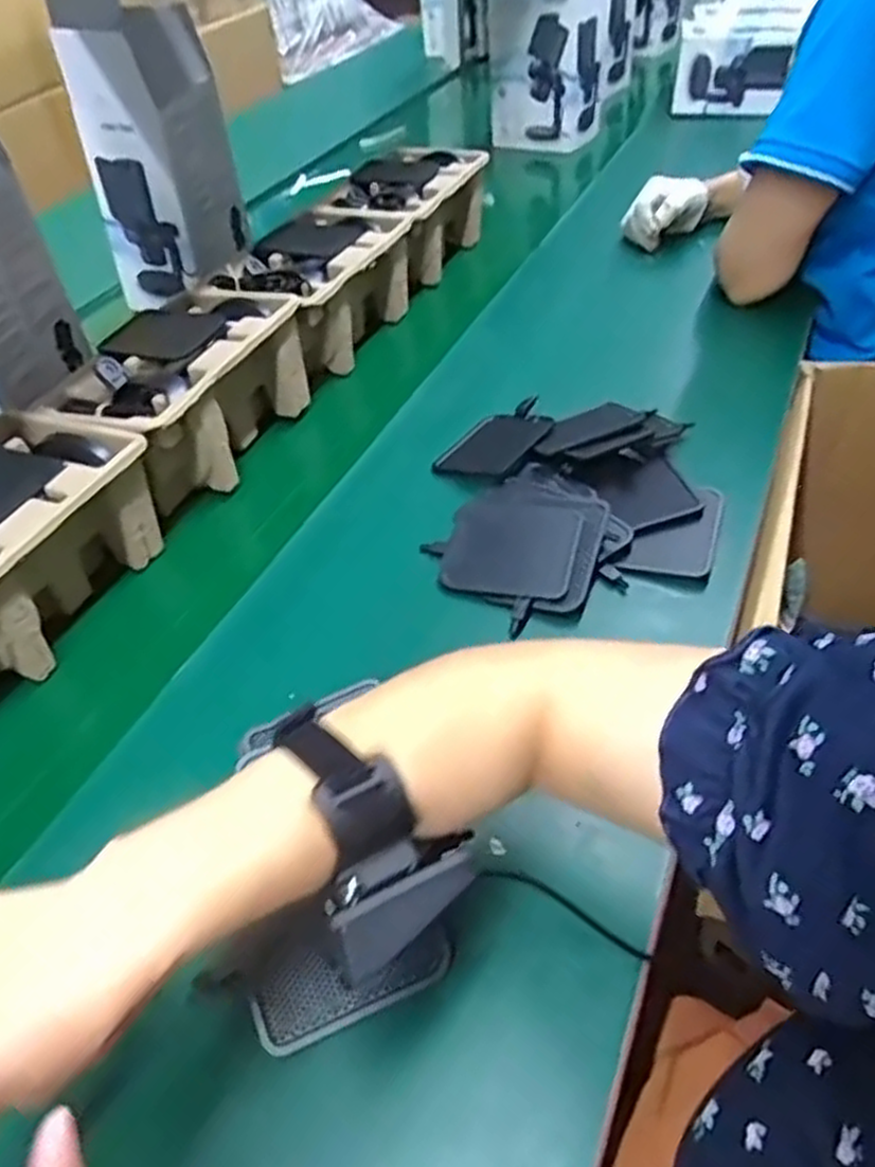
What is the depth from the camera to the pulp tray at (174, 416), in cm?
73.3
